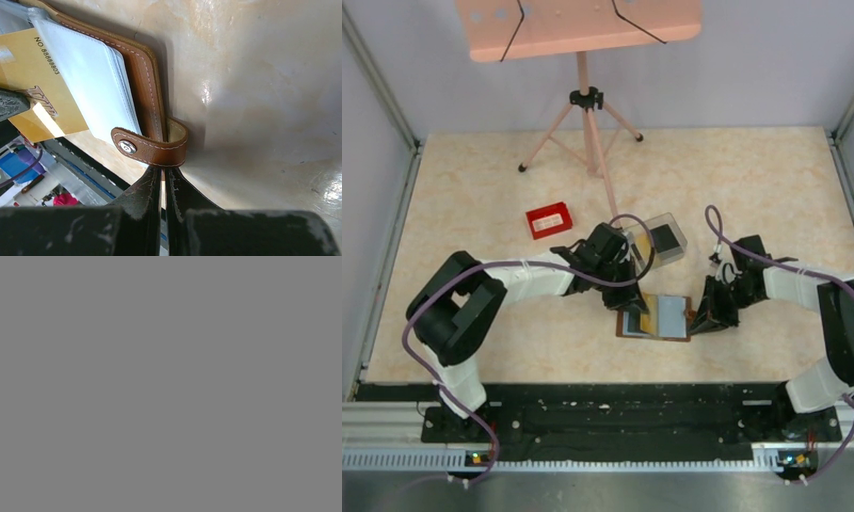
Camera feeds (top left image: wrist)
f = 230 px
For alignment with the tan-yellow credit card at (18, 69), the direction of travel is left.
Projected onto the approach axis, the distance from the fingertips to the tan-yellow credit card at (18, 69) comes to 3.3 centimetres.
